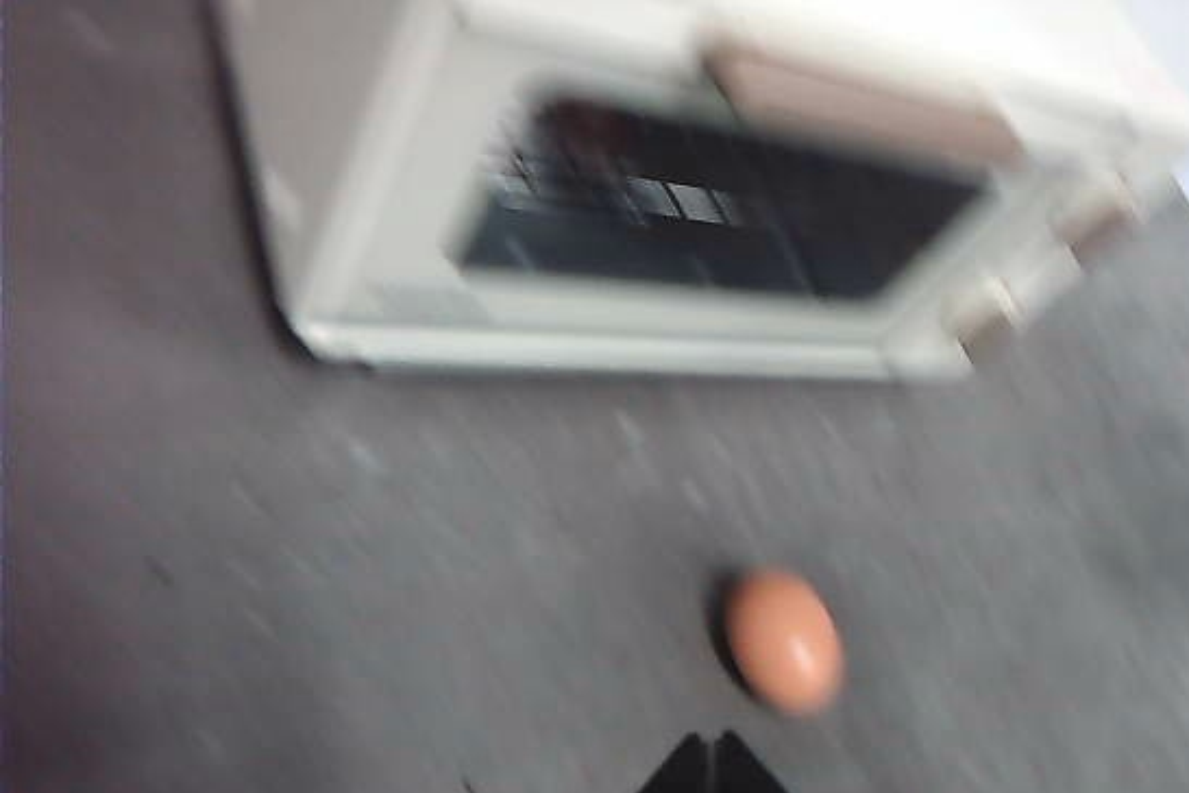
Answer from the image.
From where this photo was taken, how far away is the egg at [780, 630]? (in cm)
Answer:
39
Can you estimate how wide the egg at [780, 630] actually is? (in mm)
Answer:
45
